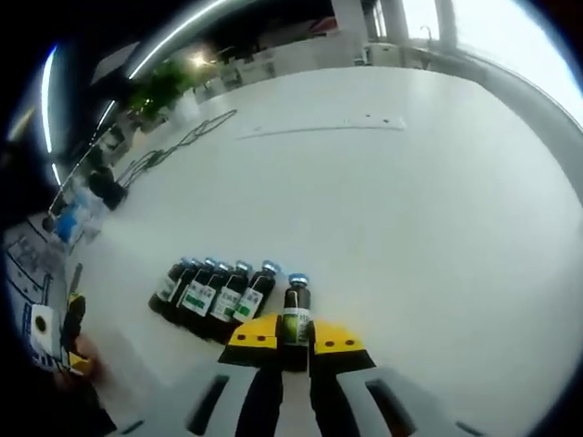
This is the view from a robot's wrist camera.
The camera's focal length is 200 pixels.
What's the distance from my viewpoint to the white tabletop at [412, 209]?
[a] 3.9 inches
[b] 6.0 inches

b

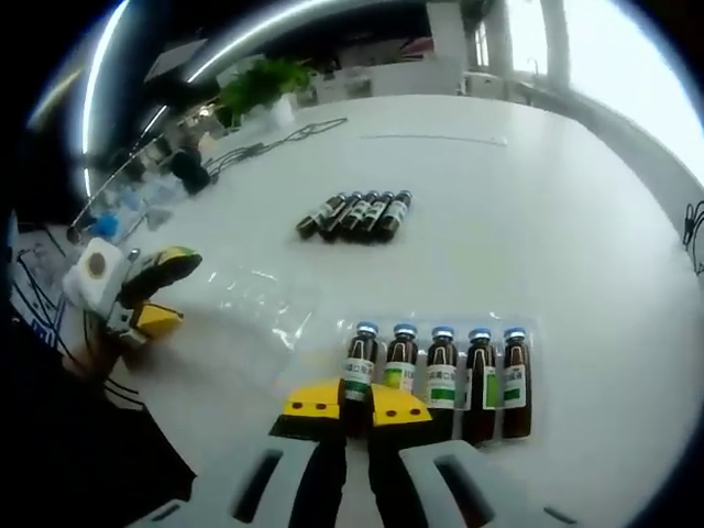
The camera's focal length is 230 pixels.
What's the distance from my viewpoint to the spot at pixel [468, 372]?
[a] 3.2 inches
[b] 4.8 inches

b

